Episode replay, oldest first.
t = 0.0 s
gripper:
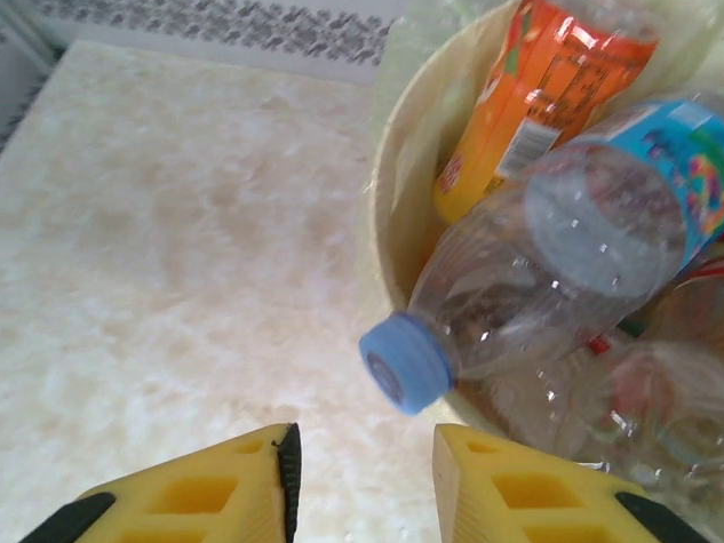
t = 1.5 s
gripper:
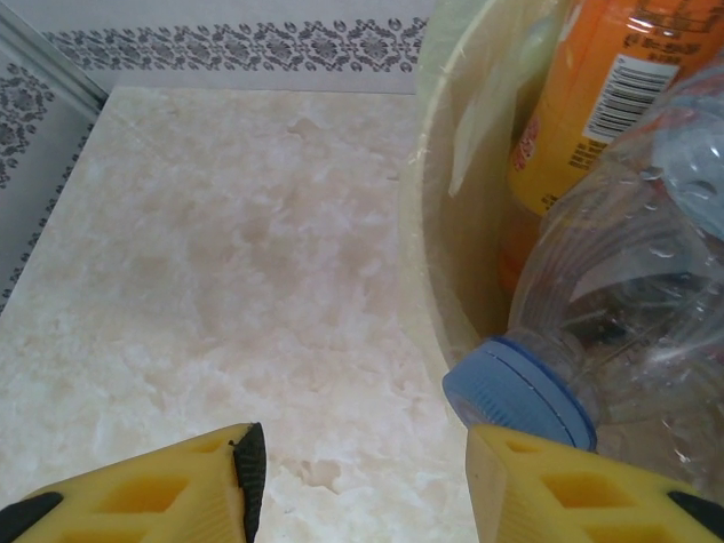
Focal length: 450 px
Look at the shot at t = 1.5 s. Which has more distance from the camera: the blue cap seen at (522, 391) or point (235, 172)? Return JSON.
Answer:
{"answer": "point (235, 172)"}
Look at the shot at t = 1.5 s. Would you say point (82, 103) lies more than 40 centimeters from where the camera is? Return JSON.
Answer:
{"answer": true}
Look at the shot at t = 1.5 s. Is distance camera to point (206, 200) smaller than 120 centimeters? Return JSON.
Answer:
{"answer": true}
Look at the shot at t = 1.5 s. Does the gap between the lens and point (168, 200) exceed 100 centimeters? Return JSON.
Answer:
{"answer": false}
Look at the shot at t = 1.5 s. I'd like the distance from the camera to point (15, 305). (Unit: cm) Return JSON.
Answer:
{"answer_cm": 61.0}
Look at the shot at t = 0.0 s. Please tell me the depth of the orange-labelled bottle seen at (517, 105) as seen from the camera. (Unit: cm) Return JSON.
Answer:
{"answer_cm": 21.4}
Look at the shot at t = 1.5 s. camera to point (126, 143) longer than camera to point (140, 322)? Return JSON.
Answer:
{"answer": true}
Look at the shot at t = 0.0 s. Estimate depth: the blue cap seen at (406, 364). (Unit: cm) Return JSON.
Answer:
{"answer_cm": 14.5}
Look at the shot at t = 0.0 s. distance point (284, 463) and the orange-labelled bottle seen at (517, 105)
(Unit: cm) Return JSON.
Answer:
{"answer_cm": 19.7}
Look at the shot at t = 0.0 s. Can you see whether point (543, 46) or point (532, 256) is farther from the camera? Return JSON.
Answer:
{"answer": "point (543, 46)"}
